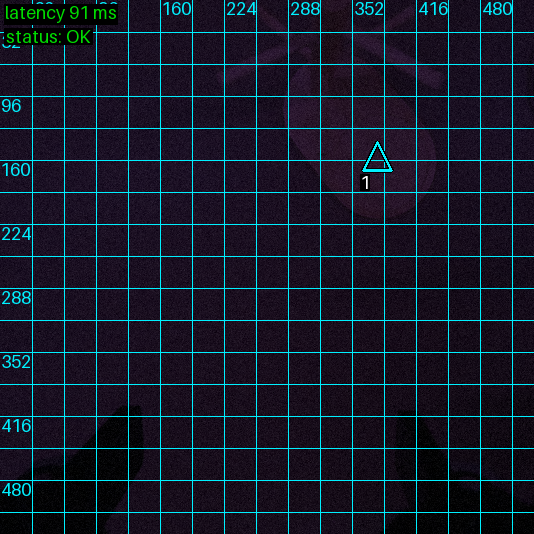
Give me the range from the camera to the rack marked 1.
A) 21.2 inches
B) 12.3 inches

A

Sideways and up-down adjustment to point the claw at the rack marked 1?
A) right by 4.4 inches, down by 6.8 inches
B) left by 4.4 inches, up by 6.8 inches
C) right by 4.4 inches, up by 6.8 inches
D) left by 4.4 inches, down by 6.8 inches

C

